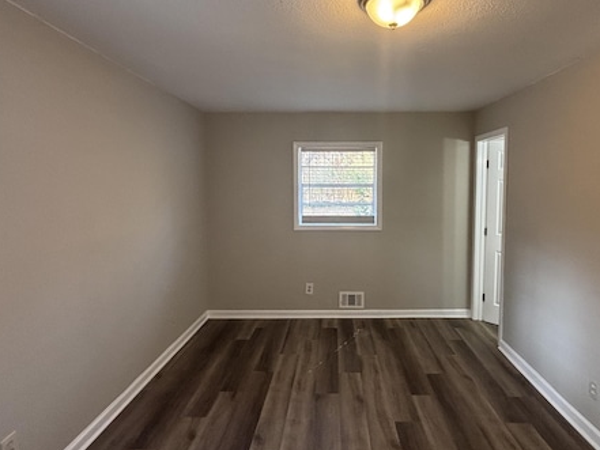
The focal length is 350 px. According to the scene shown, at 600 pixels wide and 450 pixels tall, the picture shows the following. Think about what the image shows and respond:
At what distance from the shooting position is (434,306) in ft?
13.6

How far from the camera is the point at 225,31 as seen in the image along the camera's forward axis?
187cm

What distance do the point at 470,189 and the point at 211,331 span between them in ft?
10.8

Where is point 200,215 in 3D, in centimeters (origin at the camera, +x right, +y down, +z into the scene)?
(-108, -12, 409)

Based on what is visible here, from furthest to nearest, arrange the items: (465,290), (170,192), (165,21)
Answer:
(465,290)
(170,192)
(165,21)

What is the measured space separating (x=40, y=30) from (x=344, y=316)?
3633 millimetres

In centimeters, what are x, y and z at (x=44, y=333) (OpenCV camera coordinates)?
(-128, 54, 196)

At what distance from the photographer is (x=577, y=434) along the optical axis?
2180 mm

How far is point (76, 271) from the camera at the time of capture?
7.15ft

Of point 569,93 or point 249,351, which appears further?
point 249,351

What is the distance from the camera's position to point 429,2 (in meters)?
1.46

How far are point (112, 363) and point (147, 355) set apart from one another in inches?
18.9

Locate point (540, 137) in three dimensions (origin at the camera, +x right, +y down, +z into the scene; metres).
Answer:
(1.87, -0.68, 2.56)

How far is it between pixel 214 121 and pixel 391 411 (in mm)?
3389

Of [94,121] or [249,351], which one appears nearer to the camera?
[94,121]

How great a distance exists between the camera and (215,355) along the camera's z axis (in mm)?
3423

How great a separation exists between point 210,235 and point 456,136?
3.08 metres

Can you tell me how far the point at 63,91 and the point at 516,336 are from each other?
148 inches

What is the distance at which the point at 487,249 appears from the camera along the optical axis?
3.84 meters

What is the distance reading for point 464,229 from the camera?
401cm

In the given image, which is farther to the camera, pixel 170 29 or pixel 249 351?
pixel 249 351

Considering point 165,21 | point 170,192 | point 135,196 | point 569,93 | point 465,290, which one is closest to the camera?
point 165,21

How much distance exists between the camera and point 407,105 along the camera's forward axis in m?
3.58
